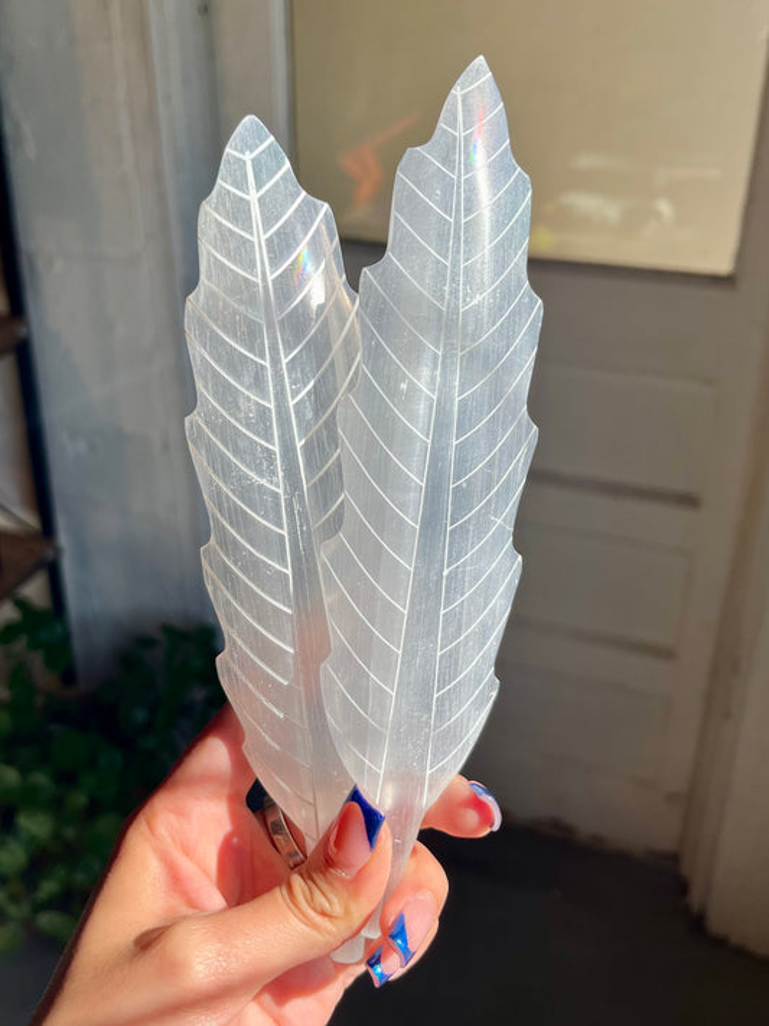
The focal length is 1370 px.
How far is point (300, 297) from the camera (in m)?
0.29
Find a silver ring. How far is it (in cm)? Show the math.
Position in the image: (282, 833)
Edges: (264, 797), (296, 866)
Apparent span = sqrt((296 - 264)^2 + (866 - 797)^2) = 76 px
Physical span: about 1.9 cm
Depth = focal length * physical span / apparent span = 1370 * 1.9 / 76 = 34.2 cm
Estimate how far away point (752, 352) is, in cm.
47.0
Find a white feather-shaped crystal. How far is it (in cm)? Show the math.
Position in the image: (432, 462)
Edges: (397, 872), (478, 64)
Apparent span = sqrt((478 - 397)^2 + (872 - 64)^2) = 812 px
Physical span: about 17.2 cm
Depth = focal length * physical span / apparent span = 1370 * 17.2 / 812 = 29.0 cm
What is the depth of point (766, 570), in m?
0.47
